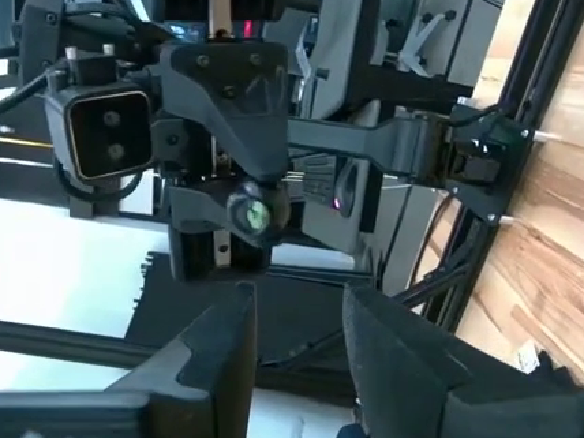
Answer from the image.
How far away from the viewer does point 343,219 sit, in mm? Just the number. 1106
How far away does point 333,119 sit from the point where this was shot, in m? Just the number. 1.118
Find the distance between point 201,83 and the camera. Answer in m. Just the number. 0.188
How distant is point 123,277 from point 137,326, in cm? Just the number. 43.5
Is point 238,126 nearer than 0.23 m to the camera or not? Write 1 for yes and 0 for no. 1
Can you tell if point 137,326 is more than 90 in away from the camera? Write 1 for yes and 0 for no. 1
